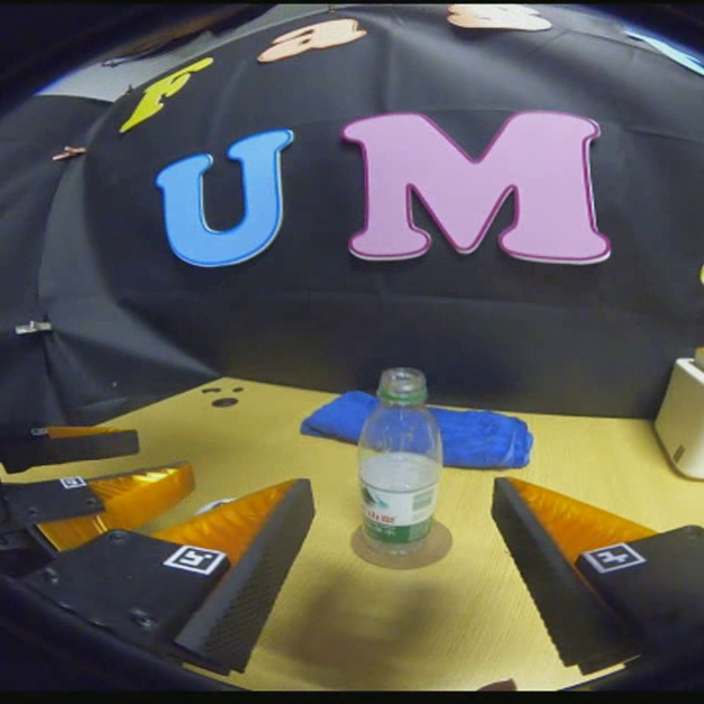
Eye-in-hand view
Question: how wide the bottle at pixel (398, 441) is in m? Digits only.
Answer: 0.056

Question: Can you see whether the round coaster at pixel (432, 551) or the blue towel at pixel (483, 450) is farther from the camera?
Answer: blue towel

